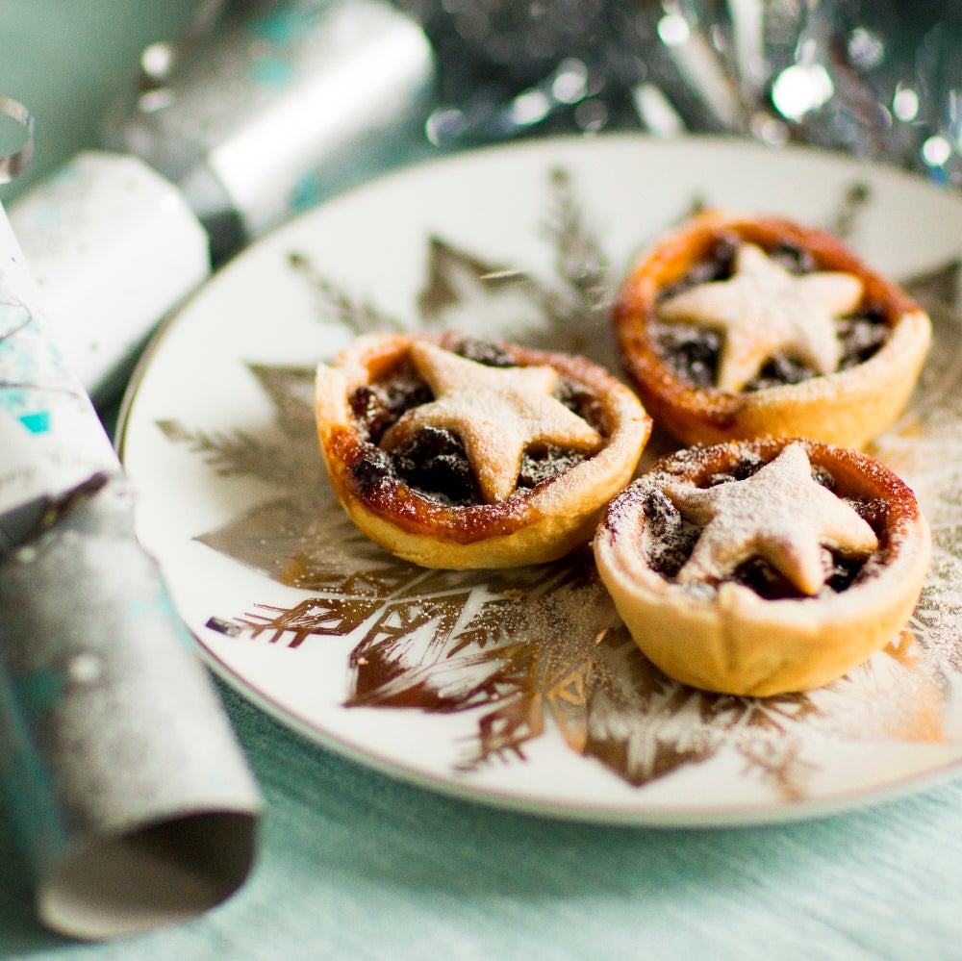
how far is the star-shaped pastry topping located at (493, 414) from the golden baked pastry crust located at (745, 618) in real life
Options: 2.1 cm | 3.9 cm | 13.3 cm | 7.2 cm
7.2 cm
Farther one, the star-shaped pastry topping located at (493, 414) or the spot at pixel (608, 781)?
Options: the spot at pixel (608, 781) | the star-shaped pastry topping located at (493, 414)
the star-shaped pastry topping located at (493, 414)
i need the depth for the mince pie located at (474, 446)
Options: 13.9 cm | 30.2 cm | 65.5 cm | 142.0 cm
30.2 cm
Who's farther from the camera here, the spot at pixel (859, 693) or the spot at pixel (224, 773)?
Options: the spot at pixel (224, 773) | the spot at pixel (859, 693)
the spot at pixel (859, 693)
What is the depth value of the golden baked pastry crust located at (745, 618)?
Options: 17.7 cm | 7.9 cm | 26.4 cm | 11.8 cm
26.4 cm
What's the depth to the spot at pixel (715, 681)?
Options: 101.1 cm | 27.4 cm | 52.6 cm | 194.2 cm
27.4 cm
